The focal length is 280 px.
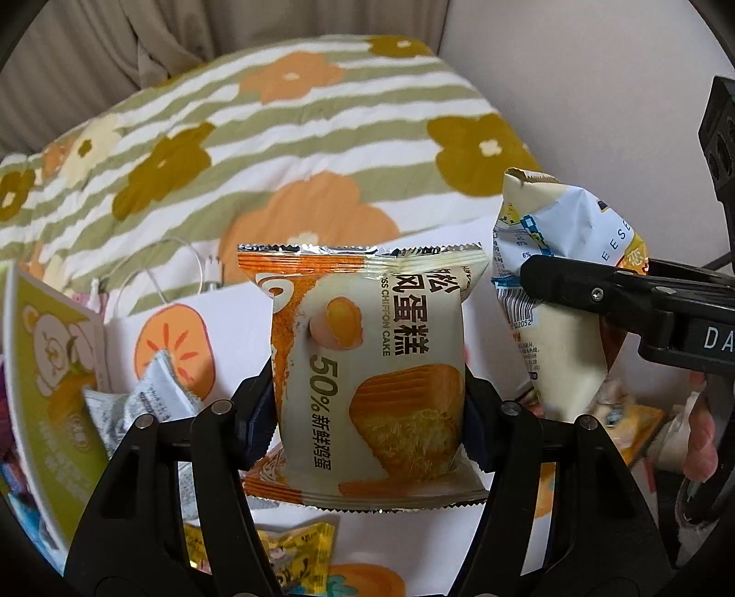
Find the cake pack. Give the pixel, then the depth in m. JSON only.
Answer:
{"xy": [372, 368], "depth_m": 0.095}

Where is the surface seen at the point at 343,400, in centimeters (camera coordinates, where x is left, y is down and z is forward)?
(0.8, 4.1, 9.3)

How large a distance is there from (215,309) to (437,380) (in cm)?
19.7

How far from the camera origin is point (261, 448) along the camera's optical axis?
7.9 cm

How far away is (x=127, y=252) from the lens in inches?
17.21

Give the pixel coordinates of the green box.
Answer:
(50, 368)

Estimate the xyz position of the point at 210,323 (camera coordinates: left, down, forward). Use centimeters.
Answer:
(13.1, 3.4, 21.2)

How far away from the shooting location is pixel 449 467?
0.086m

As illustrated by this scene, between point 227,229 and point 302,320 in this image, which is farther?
point 227,229

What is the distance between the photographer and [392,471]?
0.088 meters

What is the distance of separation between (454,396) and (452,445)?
1.9cm

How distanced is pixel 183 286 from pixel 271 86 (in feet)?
2.045

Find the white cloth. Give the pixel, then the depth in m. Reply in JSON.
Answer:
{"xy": [239, 312], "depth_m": 0.217}

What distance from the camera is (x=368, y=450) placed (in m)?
0.089

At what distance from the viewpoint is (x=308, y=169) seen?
53.3 cm

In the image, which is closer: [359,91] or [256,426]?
[256,426]

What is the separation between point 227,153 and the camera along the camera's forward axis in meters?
0.543

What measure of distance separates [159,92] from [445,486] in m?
1.244

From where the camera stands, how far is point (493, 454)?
0.067 meters
